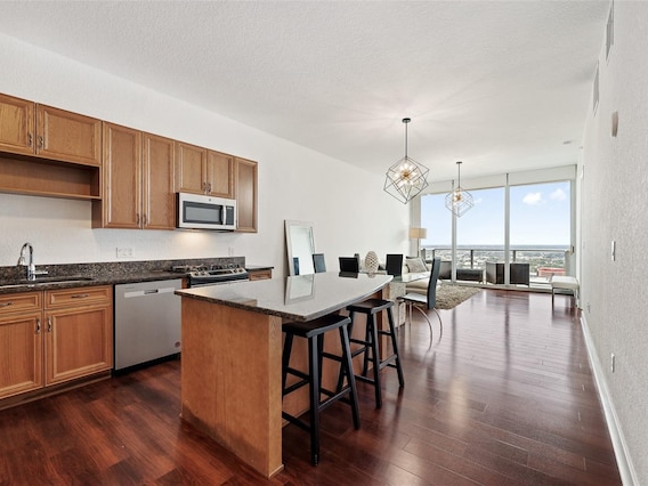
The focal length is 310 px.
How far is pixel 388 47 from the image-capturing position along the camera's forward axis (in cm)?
267

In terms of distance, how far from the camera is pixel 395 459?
172 cm

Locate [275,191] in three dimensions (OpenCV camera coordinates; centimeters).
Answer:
(-76, -83, 505)

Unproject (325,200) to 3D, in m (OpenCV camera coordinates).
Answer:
(0.04, -0.83, 6.10)

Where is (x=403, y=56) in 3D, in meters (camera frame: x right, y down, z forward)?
(0.71, -1.67, 2.79)

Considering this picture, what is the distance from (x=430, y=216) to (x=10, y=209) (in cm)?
849

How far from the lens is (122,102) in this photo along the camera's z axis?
3.34 m

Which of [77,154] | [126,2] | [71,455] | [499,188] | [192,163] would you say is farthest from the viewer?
[499,188]

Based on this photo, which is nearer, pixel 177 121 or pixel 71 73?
pixel 71 73

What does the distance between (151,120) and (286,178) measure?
2156 mm

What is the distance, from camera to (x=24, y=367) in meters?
2.43

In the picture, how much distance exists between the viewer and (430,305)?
3.64m

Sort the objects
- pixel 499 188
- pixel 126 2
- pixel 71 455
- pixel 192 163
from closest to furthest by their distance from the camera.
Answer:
pixel 71 455
pixel 126 2
pixel 192 163
pixel 499 188

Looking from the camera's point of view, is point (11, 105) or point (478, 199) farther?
point (478, 199)

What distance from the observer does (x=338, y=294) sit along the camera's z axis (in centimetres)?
200

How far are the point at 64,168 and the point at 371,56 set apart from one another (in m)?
3.03

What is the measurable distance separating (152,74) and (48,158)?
4.12 feet

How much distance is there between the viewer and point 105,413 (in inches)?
89.5

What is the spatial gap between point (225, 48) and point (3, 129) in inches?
71.6

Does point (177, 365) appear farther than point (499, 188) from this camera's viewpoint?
No

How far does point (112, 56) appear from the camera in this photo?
2.93 metres

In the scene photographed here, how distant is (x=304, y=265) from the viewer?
5438 millimetres

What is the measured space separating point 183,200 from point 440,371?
10.6 feet
